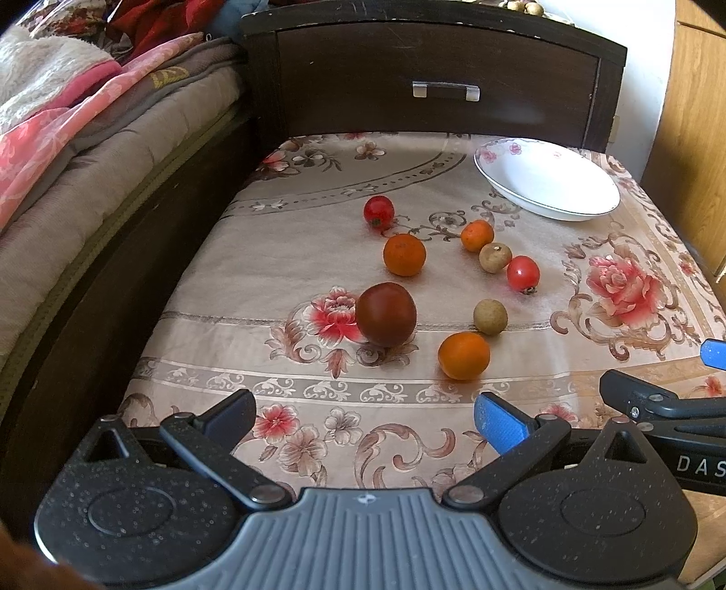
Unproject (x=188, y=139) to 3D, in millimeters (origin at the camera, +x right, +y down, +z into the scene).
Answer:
(-211, -207, 321)

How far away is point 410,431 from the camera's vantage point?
0.197 m

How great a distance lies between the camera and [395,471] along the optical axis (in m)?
0.181

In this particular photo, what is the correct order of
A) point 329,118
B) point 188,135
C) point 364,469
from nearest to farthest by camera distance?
point 364,469 → point 188,135 → point 329,118

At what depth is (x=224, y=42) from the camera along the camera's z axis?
341mm

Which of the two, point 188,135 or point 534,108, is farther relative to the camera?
point 534,108

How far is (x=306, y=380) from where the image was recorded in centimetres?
22.1

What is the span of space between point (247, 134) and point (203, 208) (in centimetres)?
16.9

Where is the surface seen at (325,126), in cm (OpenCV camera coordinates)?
(-6.0, -27.7, 44.2)

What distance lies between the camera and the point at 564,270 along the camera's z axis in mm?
275

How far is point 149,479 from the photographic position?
55 mm

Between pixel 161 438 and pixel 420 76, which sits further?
pixel 420 76

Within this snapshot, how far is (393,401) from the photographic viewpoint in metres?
0.210

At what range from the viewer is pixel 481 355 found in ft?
0.670

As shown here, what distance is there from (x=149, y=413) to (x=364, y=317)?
0.170m

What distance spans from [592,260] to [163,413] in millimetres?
398

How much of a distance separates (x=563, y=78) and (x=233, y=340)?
530 millimetres
